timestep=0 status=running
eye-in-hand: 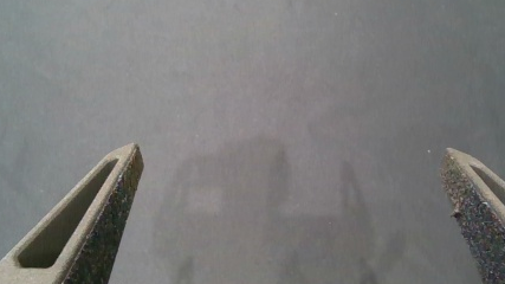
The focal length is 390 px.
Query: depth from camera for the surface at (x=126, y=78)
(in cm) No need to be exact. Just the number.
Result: 29
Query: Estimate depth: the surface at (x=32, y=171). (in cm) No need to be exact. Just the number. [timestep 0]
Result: 26
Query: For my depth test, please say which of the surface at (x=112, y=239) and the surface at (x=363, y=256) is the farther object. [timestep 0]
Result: surface at (x=363, y=256)
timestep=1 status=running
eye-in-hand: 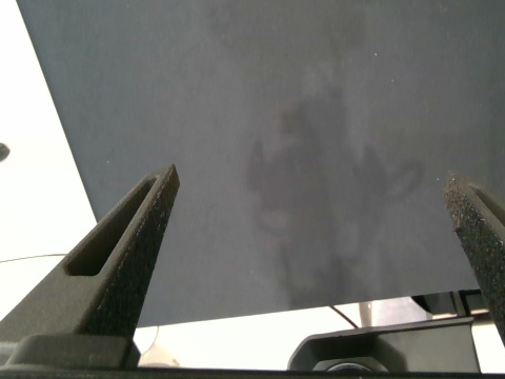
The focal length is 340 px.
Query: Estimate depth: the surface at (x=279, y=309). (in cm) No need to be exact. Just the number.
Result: 39
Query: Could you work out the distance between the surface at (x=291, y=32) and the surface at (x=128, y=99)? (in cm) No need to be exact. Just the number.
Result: 17
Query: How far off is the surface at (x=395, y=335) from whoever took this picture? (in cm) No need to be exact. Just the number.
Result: 40
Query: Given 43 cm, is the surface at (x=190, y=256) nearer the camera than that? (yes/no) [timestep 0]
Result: yes
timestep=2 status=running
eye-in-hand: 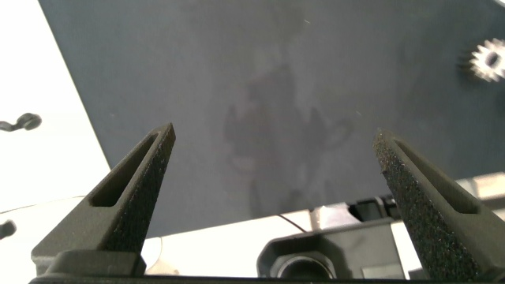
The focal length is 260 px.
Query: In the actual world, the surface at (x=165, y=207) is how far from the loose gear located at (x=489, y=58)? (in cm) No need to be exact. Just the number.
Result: 46
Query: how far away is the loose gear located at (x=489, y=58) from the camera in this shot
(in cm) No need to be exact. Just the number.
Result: 29
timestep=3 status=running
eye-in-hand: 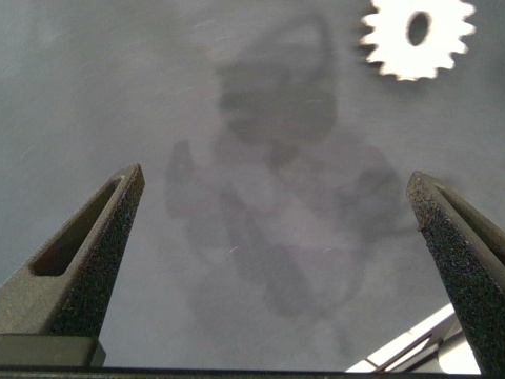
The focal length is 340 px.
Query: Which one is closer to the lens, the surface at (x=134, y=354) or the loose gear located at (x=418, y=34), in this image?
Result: loose gear located at (x=418, y=34)
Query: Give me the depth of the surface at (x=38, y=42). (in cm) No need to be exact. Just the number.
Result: 17
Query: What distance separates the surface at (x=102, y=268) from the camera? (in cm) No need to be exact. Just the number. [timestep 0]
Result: 9
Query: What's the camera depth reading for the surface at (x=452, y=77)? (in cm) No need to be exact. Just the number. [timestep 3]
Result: 18
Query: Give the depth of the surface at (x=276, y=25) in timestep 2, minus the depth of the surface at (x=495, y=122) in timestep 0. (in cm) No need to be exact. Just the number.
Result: 5
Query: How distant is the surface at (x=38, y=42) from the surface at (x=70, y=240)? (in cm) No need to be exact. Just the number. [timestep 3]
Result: 14
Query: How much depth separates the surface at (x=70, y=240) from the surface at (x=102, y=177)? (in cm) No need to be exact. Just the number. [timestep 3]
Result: 11
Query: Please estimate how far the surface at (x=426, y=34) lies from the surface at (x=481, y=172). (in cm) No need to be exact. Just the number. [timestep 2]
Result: 20
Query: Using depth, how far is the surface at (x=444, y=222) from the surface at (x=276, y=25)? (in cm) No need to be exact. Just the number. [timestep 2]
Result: 29
